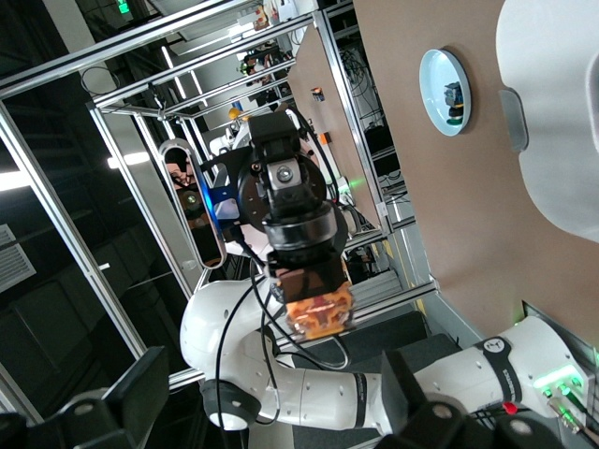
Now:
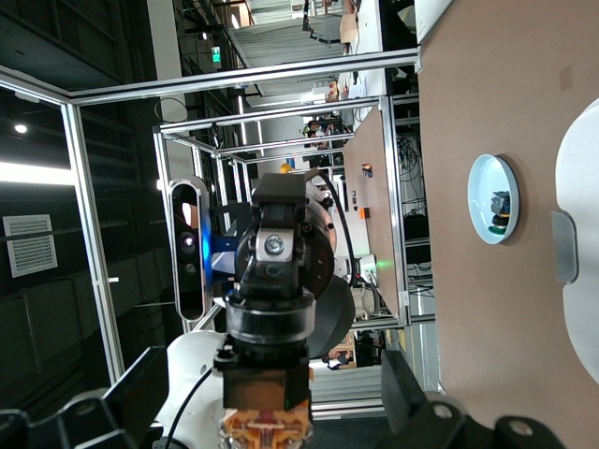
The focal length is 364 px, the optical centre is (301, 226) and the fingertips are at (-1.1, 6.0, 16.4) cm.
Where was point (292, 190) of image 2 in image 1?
[284, 125]
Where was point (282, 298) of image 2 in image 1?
[306, 211]
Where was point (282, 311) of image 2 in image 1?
[310, 219]
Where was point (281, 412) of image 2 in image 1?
[329, 294]
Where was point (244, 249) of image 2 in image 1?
[246, 190]
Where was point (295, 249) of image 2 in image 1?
[301, 173]
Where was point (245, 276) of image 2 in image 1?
[272, 203]
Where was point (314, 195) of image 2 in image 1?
[295, 127]
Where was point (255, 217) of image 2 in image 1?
[259, 157]
